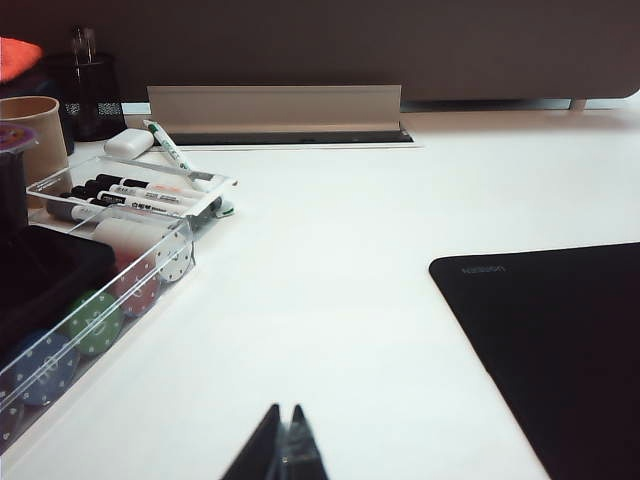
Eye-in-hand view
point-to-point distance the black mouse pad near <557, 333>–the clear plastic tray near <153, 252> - 28.7 centimeters
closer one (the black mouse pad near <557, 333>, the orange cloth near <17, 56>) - the black mouse pad
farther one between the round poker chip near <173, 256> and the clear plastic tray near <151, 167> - the clear plastic tray
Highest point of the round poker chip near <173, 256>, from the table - 3.9 centimeters
